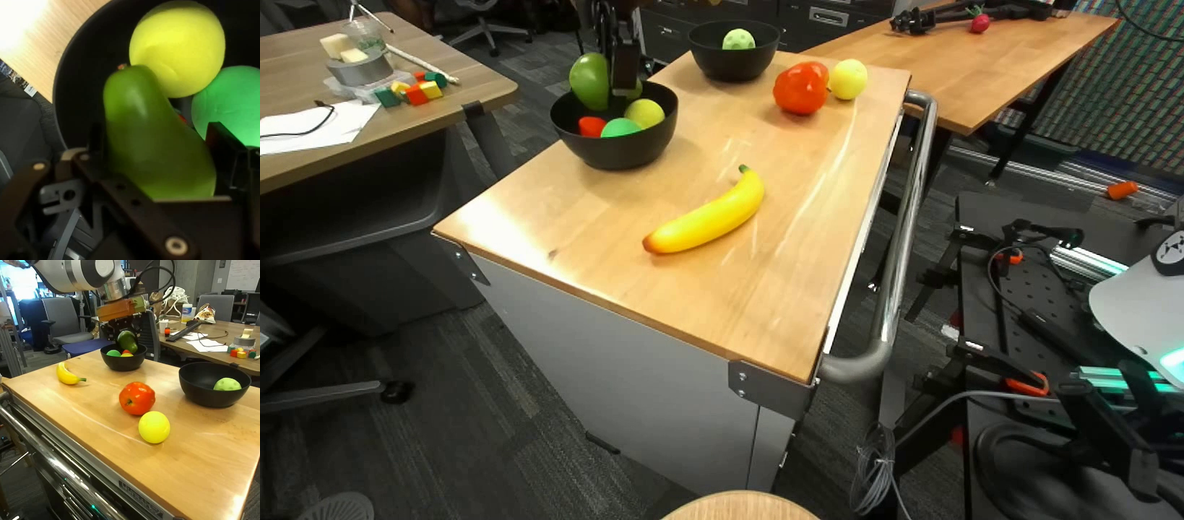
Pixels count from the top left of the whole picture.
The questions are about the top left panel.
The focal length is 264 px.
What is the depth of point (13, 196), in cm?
9.7
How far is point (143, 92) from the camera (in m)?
0.14
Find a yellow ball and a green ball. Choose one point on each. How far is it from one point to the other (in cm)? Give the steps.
Yellow ball: pixel (179, 47), depth: about 14.8 cm
Green ball: pixel (240, 105), depth: about 17.0 cm
Gap across the image: about 5.4 cm
Depth gap = 17.0 - 14.8 = 2.2 cm
Total distance = sqrt(gap across the image^2 + depth gap^2) = sqrt(5.4^2 + 2.2^2) = 5.8 cm
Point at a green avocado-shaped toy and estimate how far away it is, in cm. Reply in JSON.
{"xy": [151, 133], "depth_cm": 13.9}
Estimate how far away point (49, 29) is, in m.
0.22
